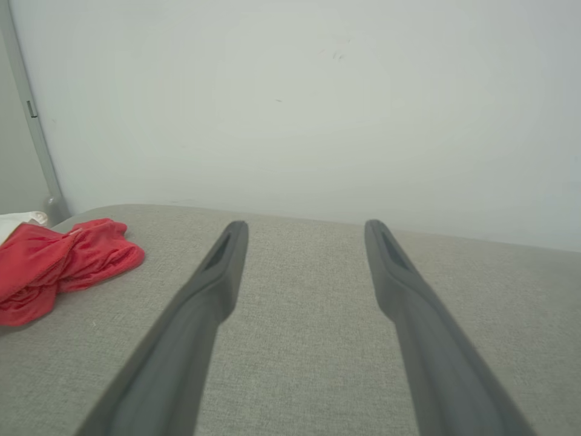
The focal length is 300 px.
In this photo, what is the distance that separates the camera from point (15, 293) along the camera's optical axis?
272 millimetres

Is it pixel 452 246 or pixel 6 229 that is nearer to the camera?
pixel 6 229

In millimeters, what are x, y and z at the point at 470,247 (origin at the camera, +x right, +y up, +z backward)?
(275, -45, -431)

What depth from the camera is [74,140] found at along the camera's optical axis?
71.8 cm

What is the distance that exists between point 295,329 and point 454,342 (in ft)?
0.775

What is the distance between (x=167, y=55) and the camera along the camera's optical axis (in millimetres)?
593

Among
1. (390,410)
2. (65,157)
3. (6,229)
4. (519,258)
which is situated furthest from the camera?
(65,157)

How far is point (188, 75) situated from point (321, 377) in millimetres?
603

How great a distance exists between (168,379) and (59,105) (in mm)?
848

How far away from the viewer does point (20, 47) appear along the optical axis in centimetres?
62.7

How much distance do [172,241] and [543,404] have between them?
0.426 meters

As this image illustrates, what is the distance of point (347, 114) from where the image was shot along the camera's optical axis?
585 millimetres

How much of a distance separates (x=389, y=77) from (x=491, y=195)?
0.344m

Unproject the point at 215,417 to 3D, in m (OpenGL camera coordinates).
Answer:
(-0.053, -0.141, -0.214)

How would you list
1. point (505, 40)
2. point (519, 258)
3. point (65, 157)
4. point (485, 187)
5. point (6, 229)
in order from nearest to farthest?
point (6, 229)
point (519, 258)
point (505, 40)
point (485, 187)
point (65, 157)

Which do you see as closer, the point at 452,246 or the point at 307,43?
the point at 452,246

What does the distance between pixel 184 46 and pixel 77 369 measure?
0.570m

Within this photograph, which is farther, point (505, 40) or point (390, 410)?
point (505, 40)

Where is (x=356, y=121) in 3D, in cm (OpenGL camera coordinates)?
(13.3, 19.9, -58.9)

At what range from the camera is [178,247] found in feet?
1.304

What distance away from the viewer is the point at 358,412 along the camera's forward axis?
0.709 feet

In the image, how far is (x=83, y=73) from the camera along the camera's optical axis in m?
0.638

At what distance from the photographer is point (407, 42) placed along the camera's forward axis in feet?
1.679
